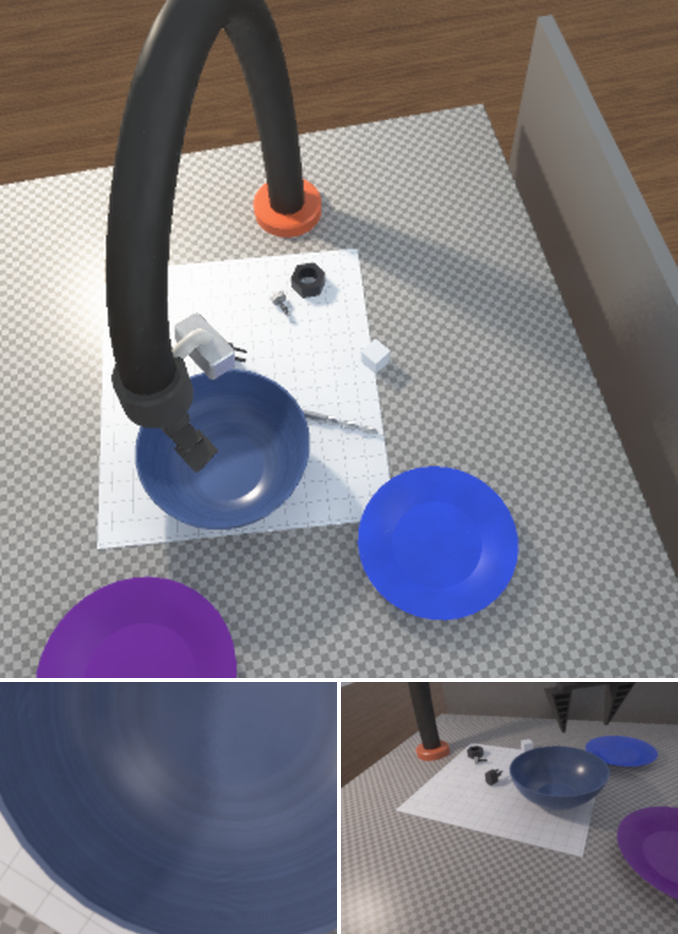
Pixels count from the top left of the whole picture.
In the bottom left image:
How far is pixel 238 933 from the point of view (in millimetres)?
218

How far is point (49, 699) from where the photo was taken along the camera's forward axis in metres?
0.240

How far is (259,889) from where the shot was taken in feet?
0.778

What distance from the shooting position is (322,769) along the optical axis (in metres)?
0.252

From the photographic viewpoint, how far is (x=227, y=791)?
0.864 ft

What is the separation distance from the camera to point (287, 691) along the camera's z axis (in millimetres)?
250

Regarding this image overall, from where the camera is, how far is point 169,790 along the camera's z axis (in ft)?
0.871
